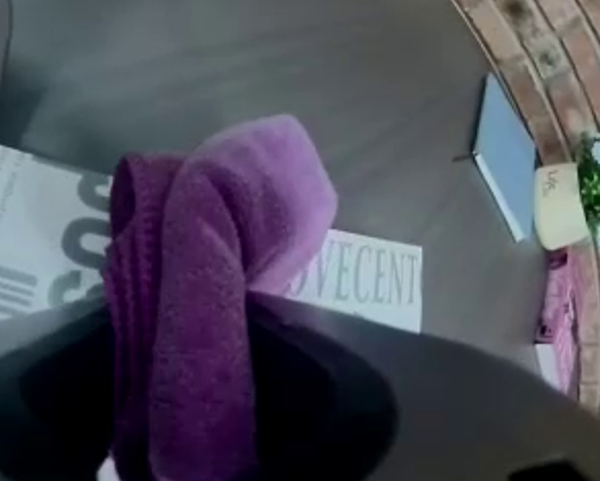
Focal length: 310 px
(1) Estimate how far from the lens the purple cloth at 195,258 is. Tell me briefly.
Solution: Somewhere near 7.8 cm.
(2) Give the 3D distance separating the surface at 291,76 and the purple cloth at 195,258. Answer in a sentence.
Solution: I'd say 18.1 cm.
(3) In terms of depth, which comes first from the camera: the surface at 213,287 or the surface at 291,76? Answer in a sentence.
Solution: The surface at 213,287 is the nearer one.
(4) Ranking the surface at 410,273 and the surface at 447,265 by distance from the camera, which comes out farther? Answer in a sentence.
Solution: I'd go with the surface at 447,265.
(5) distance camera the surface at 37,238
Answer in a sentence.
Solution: The depth is 8.6 cm.
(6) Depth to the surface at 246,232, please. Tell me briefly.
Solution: Maybe 9.9 cm.
